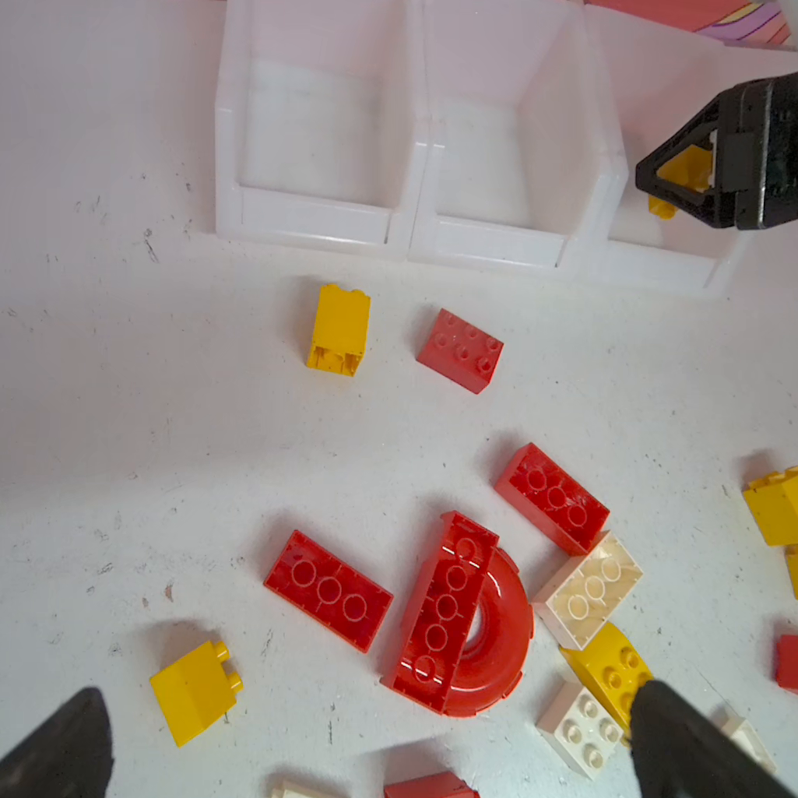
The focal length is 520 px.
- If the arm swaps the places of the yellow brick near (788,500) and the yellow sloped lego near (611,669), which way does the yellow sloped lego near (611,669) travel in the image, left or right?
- Right
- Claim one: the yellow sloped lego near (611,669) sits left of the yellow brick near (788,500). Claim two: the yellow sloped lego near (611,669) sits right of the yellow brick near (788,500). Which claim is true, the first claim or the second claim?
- The first claim
